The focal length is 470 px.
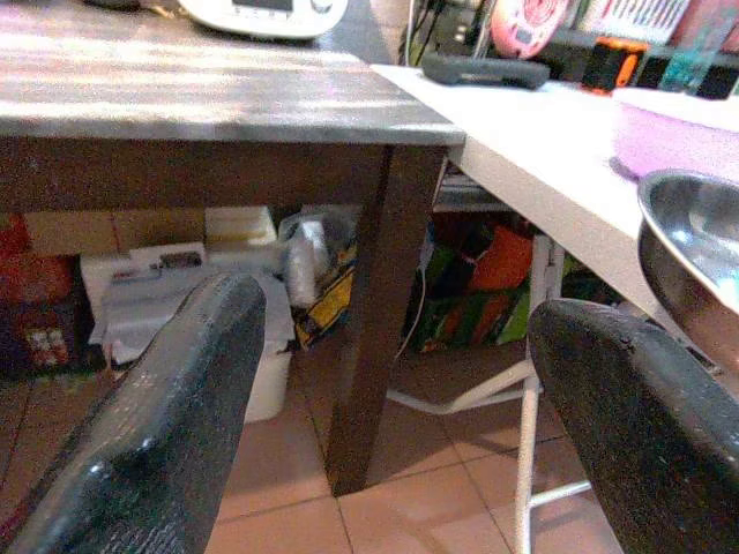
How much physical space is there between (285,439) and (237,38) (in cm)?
73.2

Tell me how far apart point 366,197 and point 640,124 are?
0.264 meters

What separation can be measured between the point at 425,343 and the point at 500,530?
0.421 metres

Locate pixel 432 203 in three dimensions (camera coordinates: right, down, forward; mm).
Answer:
(64, -81, 525)

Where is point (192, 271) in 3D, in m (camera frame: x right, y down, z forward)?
(-0.358, -0.008, 0.915)

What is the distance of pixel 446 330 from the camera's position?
3.690 ft

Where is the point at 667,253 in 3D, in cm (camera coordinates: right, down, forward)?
(12.0, -0.9, 19.2)

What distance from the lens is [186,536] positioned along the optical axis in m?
0.066

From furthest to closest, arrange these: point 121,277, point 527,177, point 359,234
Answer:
point 121,277 > point 359,234 > point 527,177

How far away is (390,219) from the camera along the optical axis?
20.80 inches

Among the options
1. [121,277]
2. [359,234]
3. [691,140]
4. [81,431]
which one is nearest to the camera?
[81,431]

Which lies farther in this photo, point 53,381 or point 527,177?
point 53,381

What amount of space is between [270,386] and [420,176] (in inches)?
22.91

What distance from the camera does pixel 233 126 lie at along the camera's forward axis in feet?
1.254

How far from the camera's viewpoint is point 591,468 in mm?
82

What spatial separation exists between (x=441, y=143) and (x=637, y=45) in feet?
1.818

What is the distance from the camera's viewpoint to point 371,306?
0.609m

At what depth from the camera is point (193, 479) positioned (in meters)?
0.066

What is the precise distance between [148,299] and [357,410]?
0.430 metres

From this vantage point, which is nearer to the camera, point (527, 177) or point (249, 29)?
point (527, 177)

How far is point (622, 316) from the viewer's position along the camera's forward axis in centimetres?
8.2

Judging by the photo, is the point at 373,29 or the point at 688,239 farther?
the point at 373,29

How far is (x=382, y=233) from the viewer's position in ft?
1.774
